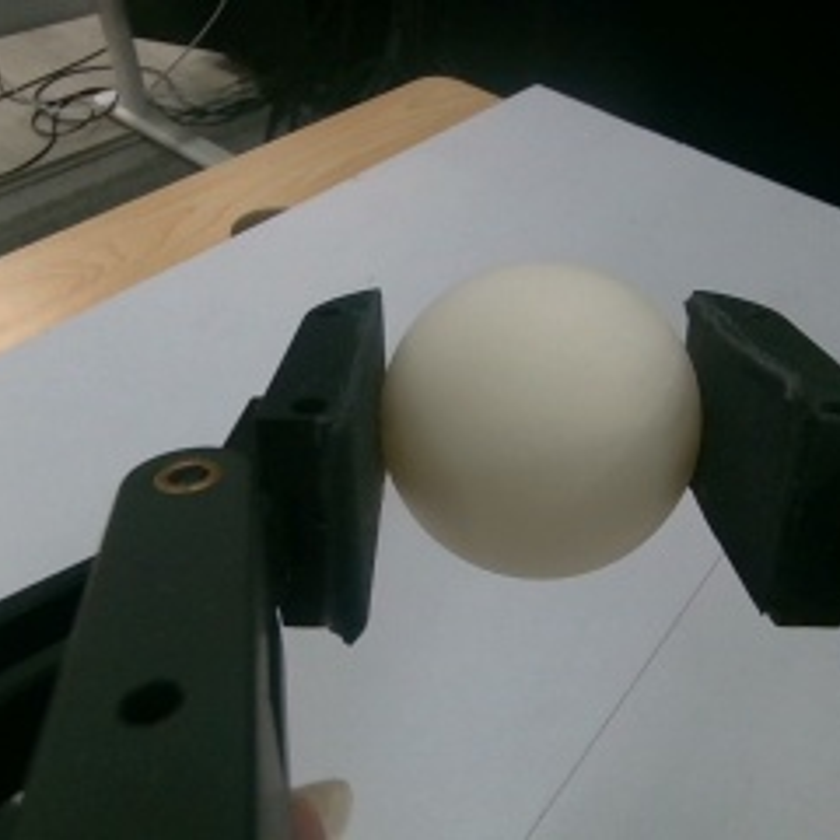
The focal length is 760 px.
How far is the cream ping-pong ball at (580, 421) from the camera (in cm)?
10.4
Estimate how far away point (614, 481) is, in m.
0.097
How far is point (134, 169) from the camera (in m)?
1.865
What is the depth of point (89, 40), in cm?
239.1
